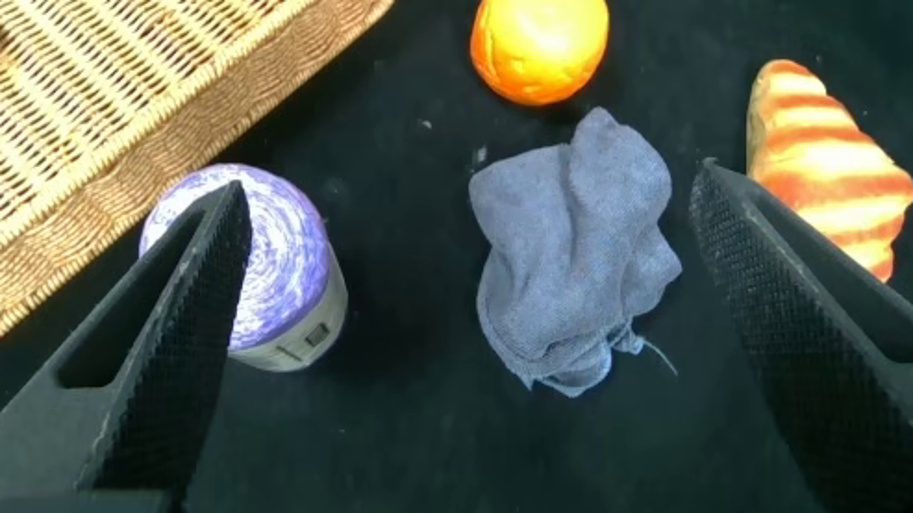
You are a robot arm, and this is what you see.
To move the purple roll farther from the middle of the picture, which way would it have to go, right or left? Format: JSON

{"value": "left"}

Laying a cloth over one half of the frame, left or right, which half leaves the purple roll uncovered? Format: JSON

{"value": "right"}

